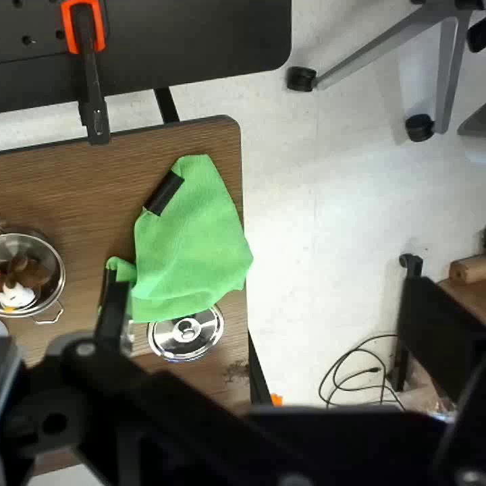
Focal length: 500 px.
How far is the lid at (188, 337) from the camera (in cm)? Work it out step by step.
True size: about 9.7 cm
Opposite edges: (149, 348), (224, 328)
Apparent size = sqrt((224 - 149)^2 + (348 - 328)^2) = 78 px
Depth = focal length * true size / apparent size = 500 * 9.7 / 78 = 62.2 cm
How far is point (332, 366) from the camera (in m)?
1.785
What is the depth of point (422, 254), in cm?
164.0
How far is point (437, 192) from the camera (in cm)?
153.8
